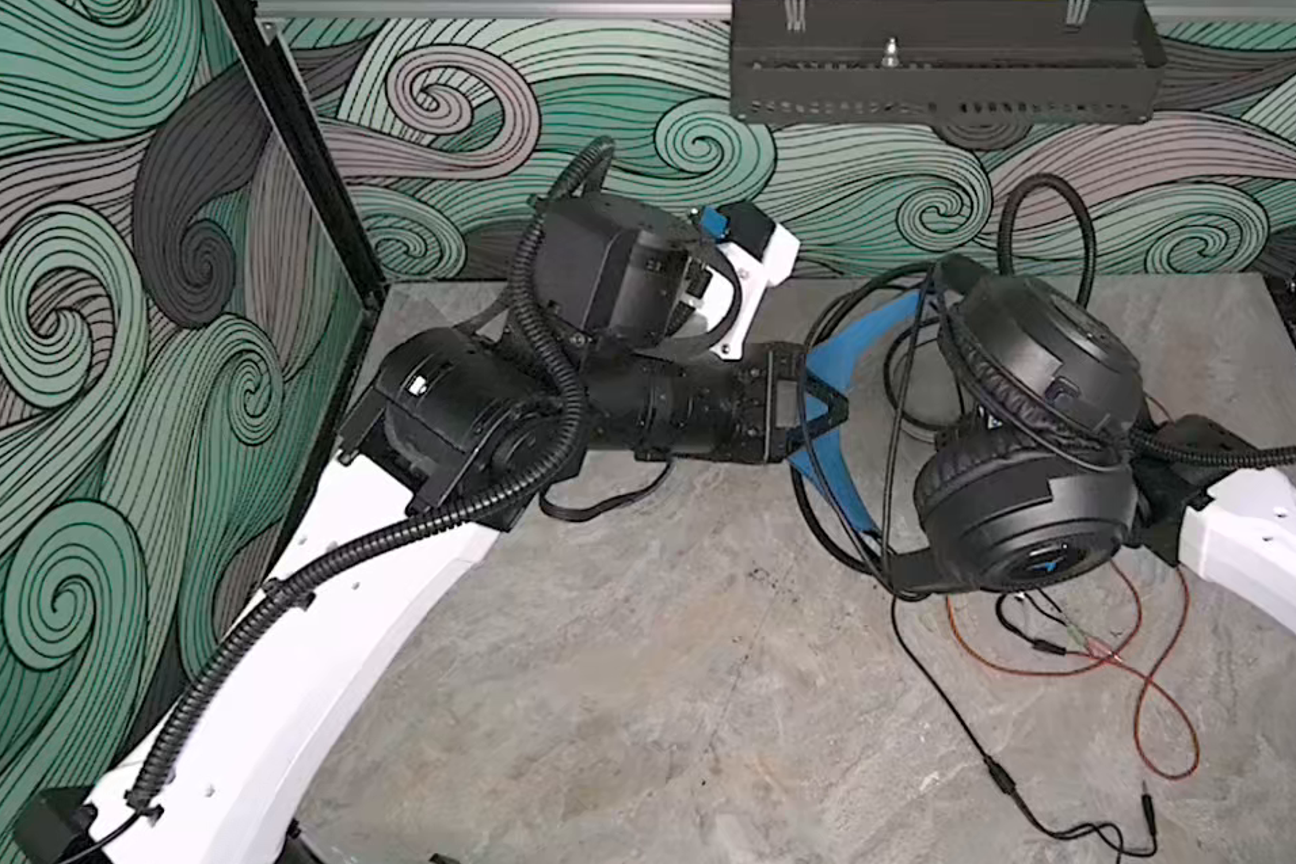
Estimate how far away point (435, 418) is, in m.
0.410
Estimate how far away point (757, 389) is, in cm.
52.5
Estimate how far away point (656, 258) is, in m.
0.454
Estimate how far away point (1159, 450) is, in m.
0.587
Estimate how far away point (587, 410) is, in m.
0.446
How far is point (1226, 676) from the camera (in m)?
0.915
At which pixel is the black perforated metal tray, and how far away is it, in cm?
(953, 60), 98.3 cm
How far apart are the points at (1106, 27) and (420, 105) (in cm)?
74.0
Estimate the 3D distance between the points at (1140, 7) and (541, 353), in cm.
77.3
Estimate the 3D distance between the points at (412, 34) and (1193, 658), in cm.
100.0
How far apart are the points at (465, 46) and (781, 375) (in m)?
0.712
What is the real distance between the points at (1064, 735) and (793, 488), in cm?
46.2
